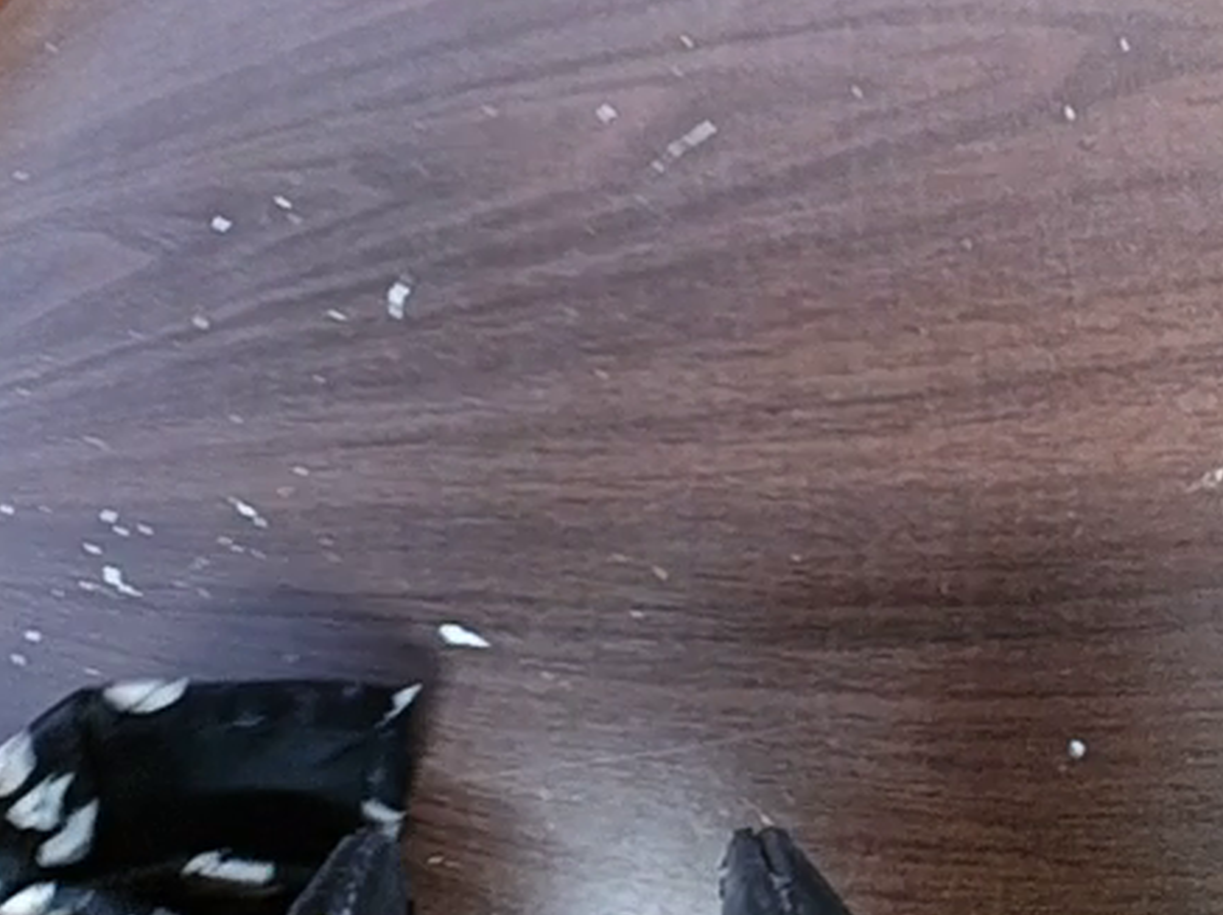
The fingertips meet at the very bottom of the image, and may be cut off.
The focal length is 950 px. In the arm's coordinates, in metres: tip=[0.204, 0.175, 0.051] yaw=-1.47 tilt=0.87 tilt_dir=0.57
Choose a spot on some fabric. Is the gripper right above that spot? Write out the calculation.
Fabric: at (116, 866)
Going straight down, the gripper lands at: (712, 823)
Gap right in the picture ≈ -0.099 m
Gap up in the picture ≈ -0.014 m
Picture right, in the arm's axes = (cos(yaw), sin(yaw)) = (cos(-1.47), sin(-1.47)) = (0.101, -0.995)
Picture up, in the arm's axes = (-sin(yaw), cos(yaw)) = (0.995, 0.101)
Move = gap right × picture right + gap up × picture up = -0.099 × (0.101, -0.995) + (-0.014) × (0.995, 0.101) = (-0.024, 0.097) m
New position = tip + move = (0.204, 0.175) + (-0.024, 0.097) = (0.180, 0.272) m
Distance to move = √((-0.024)² + 0.097²) = 0.100 m
Lined up (within 0.02 m)? 0.100 ≥ 0.02, so no
